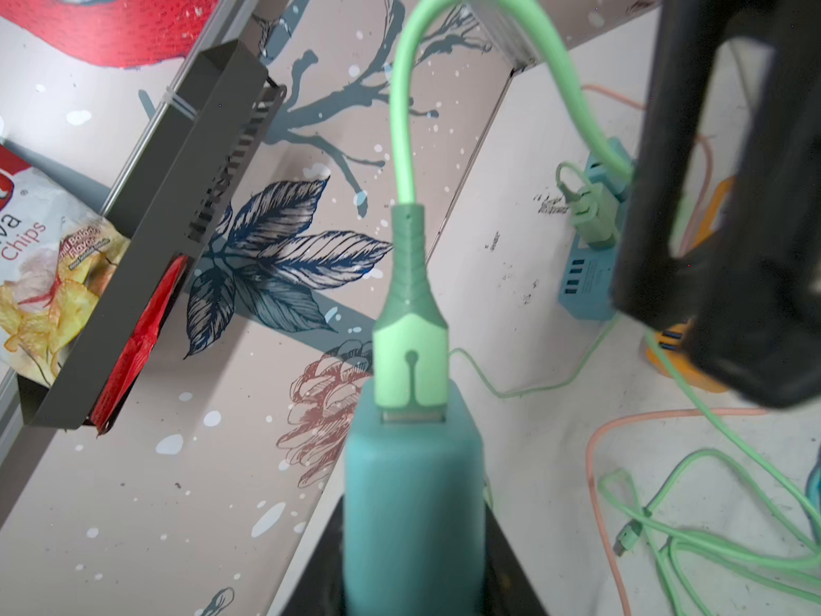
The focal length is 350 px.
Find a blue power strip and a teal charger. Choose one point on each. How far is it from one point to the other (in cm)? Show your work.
Blue power strip: at (586, 283), depth ≈ 34.8 cm
Teal charger: at (425, 549), depth ≈ 6.0 cm
Difference across the image ≈ 18.1 cm
Depth difference = 34.8 − 6.0 = 28.8 cm
Distance = √(difference across the image² + depth difference²) = √(18.1² + 28.8²) = 34.0 cm
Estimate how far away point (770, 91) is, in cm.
4.3
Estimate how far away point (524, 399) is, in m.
0.382
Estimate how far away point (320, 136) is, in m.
0.566
